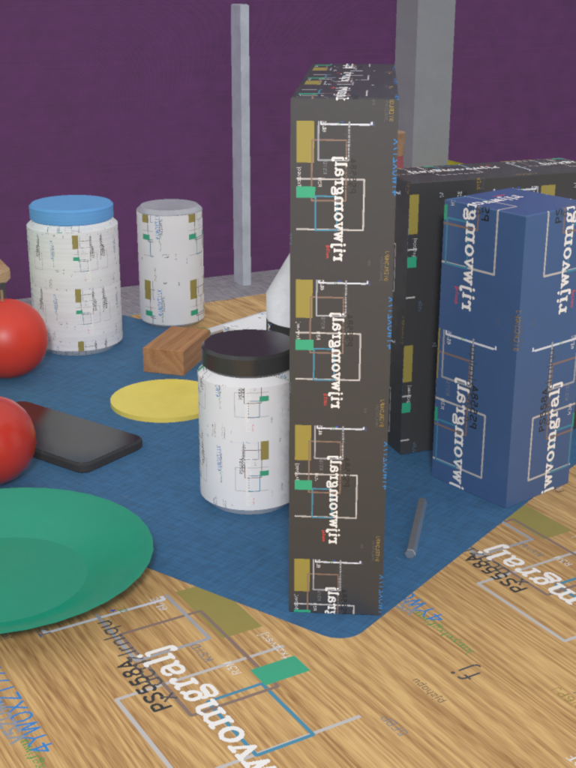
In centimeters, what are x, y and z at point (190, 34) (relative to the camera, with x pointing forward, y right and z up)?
(392.6, -31.6, 113.5)

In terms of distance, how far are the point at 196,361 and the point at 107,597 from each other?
0.467 metres

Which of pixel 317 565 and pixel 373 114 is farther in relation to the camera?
pixel 317 565

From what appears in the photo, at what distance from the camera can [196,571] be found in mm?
751

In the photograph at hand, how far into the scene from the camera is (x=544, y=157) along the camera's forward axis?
15.352 feet

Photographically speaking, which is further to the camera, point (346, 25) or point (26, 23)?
point (346, 25)

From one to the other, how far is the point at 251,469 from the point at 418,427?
17.0 centimetres

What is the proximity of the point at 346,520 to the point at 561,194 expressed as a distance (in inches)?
13.93

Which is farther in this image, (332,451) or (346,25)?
(346,25)

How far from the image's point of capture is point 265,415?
79.8cm

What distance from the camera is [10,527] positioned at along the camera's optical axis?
2.595ft

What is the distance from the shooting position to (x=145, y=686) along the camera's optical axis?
2.080 feet

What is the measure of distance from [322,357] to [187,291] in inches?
23.19

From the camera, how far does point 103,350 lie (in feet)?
3.801

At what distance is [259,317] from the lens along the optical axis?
114.1 centimetres

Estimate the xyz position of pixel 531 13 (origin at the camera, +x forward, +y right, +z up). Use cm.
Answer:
(445.4, 89.8, 136.8)

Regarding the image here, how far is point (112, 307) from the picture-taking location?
115.2 cm
